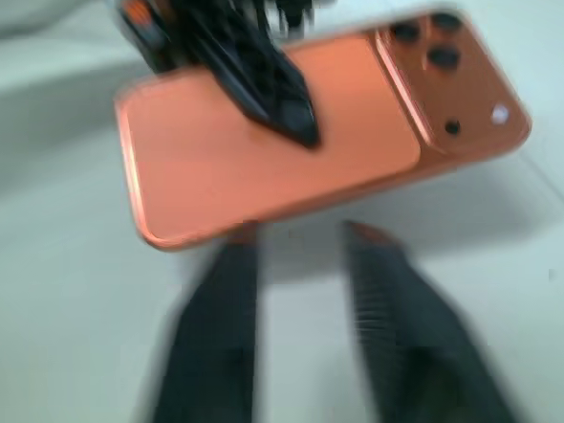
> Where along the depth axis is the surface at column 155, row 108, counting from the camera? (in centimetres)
~15.1 cm
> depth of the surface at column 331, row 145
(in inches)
~5.8 in
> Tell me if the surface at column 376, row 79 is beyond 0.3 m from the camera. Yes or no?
no
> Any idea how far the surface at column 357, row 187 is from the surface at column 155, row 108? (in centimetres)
~8.7 cm
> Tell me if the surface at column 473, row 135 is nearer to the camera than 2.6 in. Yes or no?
no
